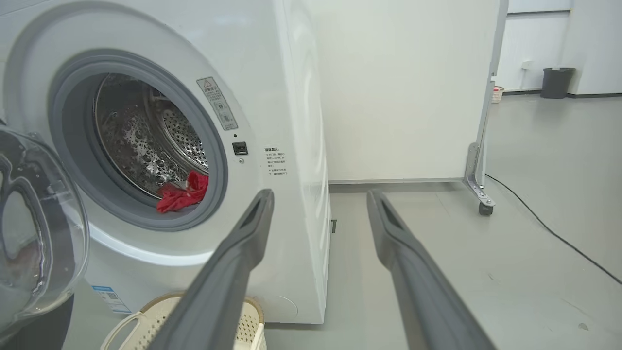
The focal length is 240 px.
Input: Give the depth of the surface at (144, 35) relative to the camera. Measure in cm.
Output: 31 centimeters.
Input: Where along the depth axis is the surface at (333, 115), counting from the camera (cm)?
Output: 93 centimeters.
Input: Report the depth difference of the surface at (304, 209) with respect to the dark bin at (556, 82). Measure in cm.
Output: -202 centimeters.
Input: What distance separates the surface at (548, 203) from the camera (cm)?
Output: 88 centimeters.
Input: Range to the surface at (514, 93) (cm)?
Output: 278 centimeters.
